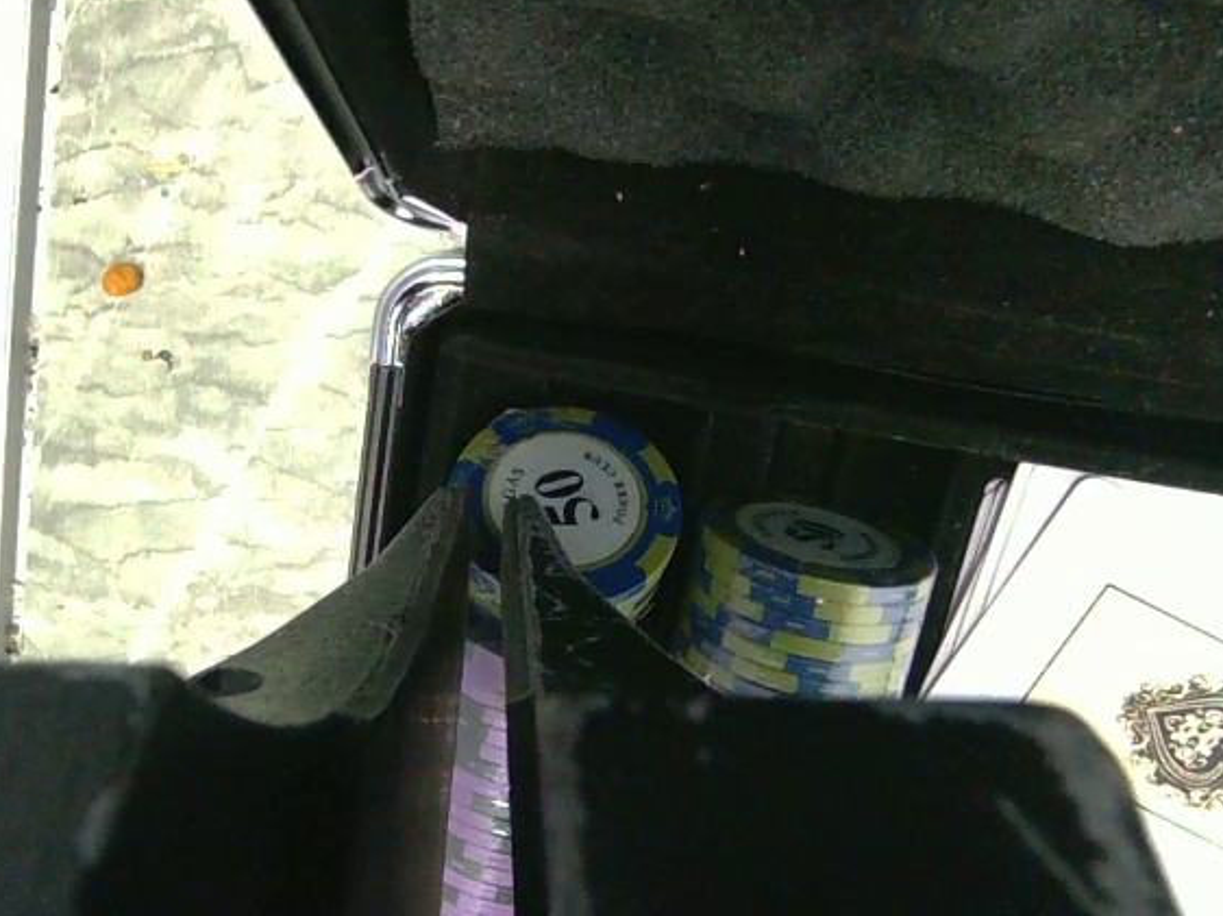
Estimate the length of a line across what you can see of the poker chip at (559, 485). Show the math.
Physical span ~ 3.8 cm
Opposite edges: (470, 440), (676, 544)
Apparent span = sqrt((676 - 470)**2 + (544 - 440)**2) = 231 px
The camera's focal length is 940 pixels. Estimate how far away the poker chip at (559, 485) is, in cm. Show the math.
Depth = focal length * physical span / apparent span = 940 * 3.8 / 231 = 15.5 cm
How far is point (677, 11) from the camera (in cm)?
10.0
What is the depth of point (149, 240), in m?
0.191
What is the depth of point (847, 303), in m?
0.138
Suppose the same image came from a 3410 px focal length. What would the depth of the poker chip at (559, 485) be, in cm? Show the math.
Depth = focal length * physical span / apparent span = 3410 * 3.8 / 231 = 56.1 cm
